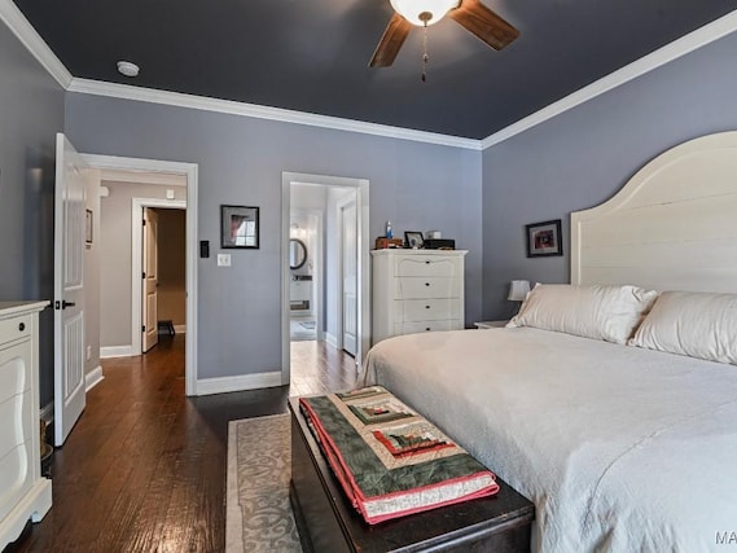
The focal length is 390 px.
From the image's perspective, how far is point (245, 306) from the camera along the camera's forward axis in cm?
364

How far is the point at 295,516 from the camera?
5.75 feet

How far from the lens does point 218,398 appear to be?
3.37 metres

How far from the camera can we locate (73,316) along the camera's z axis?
2.82 m

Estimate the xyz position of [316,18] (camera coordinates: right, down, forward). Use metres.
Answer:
(-0.30, -1.53, 2.32)

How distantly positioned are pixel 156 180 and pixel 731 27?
212 inches

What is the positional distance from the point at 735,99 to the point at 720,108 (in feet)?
0.24

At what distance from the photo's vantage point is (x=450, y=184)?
4360 mm

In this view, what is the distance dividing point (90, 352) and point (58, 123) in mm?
2038

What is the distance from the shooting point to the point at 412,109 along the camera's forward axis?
358 cm

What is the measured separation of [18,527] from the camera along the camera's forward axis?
1.57m

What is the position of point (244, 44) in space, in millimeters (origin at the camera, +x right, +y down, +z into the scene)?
(-815, -1531, 2587)

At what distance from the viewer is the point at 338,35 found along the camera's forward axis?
2.47 meters

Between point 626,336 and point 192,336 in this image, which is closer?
point 626,336

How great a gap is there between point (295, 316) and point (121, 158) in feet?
20.0

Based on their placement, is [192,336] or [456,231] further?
[456,231]

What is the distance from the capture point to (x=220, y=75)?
301 cm

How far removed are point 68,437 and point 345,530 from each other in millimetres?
2535

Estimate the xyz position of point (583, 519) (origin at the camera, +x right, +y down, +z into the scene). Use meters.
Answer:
(0.51, 0.57, 0.89)

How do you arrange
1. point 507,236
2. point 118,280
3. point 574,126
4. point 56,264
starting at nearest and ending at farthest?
point 56,264 → point 574,126 → point 507,236 → point 118,280

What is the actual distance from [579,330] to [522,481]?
5.08ft

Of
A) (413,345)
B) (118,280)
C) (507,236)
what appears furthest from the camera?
(118,280)

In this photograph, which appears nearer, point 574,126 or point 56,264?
point 56,264
